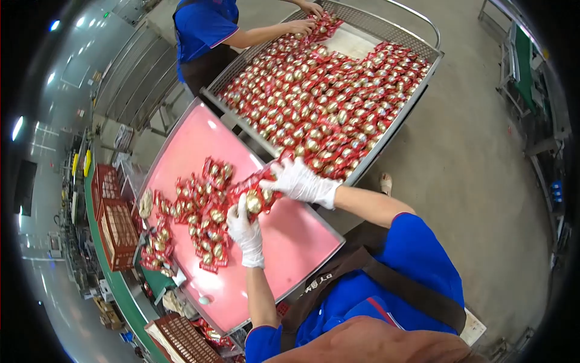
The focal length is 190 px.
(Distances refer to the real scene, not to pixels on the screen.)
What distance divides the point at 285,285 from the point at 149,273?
109.9 centimetres

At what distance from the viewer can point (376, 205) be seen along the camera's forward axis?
14.55 inches

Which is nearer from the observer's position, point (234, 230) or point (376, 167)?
point (234, 230)

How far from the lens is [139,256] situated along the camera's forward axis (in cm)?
82.1

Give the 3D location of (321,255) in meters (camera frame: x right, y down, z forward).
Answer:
(0.098, 0.265, 0.626)

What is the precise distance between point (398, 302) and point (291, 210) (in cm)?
51.9

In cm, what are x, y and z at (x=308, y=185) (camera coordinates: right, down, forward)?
(3.3, 1.0, 43.1)

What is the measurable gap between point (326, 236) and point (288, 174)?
0.310 metres

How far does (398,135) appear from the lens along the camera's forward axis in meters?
1.313

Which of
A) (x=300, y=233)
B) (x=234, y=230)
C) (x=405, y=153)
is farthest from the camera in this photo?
(x=405, y=153)

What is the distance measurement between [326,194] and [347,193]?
48 millimetres

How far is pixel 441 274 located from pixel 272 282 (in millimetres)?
640

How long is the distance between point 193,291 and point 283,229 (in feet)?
2.240

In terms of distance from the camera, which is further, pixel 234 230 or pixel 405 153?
pixel 405 153

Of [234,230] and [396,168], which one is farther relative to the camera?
[396,168]

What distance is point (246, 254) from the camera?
0.439m

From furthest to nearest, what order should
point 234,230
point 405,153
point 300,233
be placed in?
1. point 405,153
2. point 300,233
3. point 234,230

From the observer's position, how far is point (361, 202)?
38.2 cm

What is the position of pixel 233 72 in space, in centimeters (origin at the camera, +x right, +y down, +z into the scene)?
(-32.8, -58.6, 84.5)

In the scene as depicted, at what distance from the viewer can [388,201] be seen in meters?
0.360

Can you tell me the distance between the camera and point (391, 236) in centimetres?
30.5

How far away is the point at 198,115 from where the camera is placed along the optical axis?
2.868ft

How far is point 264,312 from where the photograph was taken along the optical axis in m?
0.379
